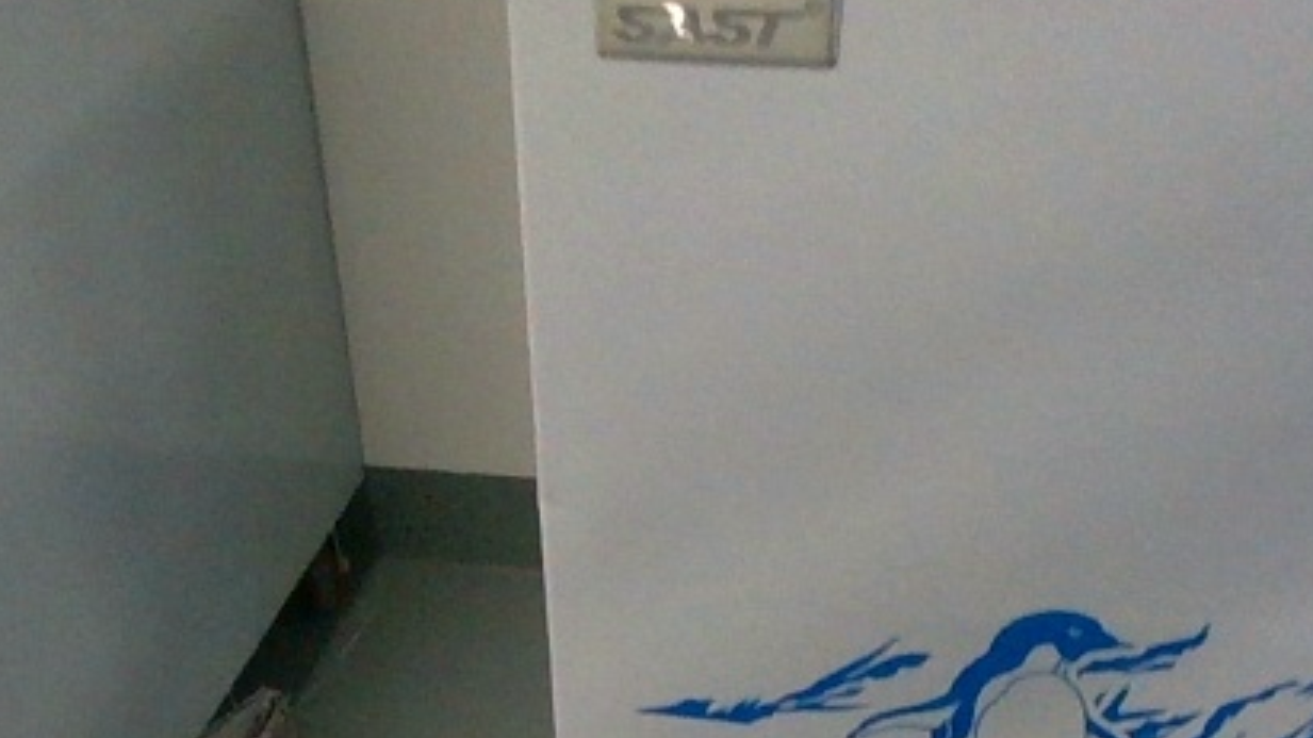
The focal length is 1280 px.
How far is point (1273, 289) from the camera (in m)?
0.378
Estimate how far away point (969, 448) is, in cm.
42.4
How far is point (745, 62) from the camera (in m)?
0.365
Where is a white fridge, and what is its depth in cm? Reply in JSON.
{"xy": [1110, 404], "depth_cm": 40.7}
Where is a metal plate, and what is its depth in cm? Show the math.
Location: (717, 17)
Endpoints: (594, 11), (837, 21)
Span in pixels = √((837 - 594)² + (21 - 11)²) = 243 px
Real span ≈ 6.9 cm
Distance from the camera = focal length × real span / span in pixels = 1280 × 6.9 / 243 = 36.3 cm
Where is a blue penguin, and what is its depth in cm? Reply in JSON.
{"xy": [1014, 733], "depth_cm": 48.3}
